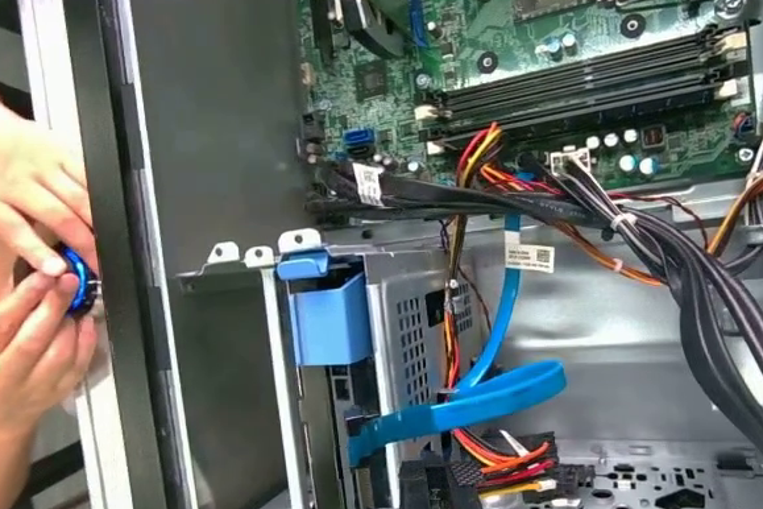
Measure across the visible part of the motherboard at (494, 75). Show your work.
Physical size ~ 24.4 cm
Edges: (302, 75), (750, 75)
Size in pixels = 750 - 302 = 448 px
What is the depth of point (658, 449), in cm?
28.8
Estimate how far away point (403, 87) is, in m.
0.311
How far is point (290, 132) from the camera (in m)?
0.316
